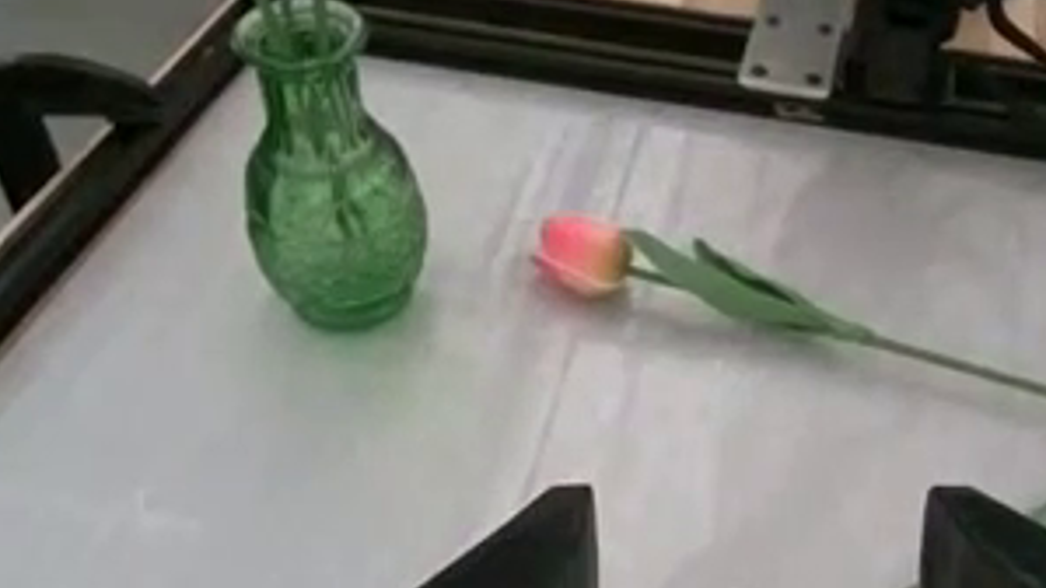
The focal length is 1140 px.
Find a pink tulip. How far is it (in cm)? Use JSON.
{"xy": [582, 253], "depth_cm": 50.6}
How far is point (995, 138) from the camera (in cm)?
60.8
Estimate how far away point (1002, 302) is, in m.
0.531
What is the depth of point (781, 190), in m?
0.582
